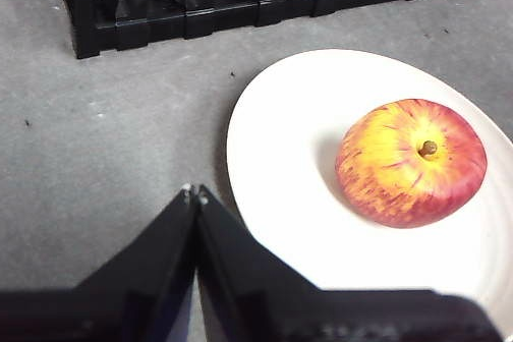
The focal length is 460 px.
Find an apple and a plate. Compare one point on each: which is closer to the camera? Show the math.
Apple: pixel (411, 162), depth: about 24.2 cm
Plate: pixel (299, 158), depth: about 30.2 cm
Depths: 24.2 < 30.2
Closer to the camera: apple
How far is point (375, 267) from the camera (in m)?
0.263
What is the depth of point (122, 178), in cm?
27.5
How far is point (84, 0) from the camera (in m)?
0.291
